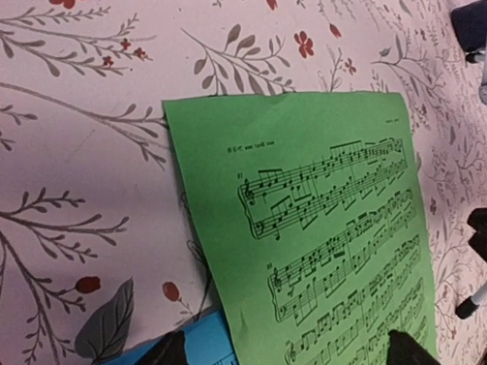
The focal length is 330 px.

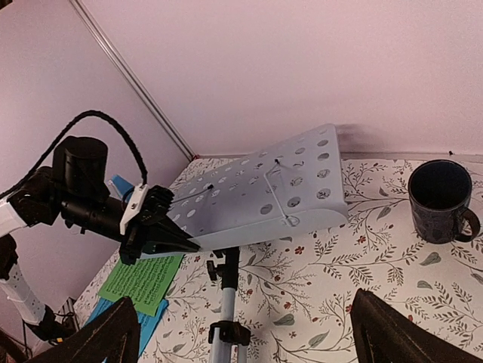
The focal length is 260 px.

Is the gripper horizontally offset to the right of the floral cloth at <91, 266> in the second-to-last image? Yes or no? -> yes
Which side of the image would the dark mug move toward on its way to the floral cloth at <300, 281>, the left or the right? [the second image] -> left
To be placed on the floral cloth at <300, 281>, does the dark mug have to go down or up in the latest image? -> down
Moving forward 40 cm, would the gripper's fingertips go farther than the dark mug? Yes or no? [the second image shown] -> yes
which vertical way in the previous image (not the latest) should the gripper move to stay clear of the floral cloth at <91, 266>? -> down
